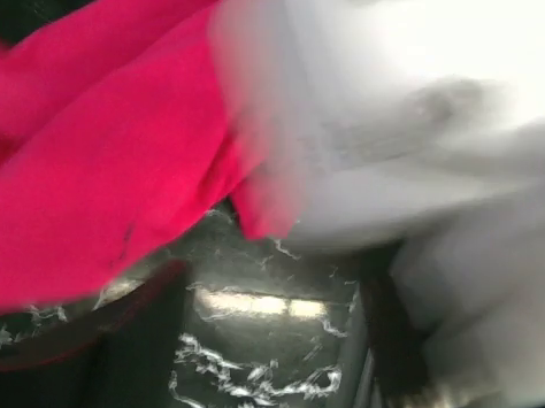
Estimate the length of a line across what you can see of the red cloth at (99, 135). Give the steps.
Actual size ≈ 15.9 cm
Edge pixels: (61, 20), (141, 258)
Size in pixels = √((141 - 61)² + (258 - 20)²) = 251 px
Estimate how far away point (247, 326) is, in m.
0.37
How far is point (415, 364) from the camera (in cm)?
9.2
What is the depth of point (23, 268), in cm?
25.8
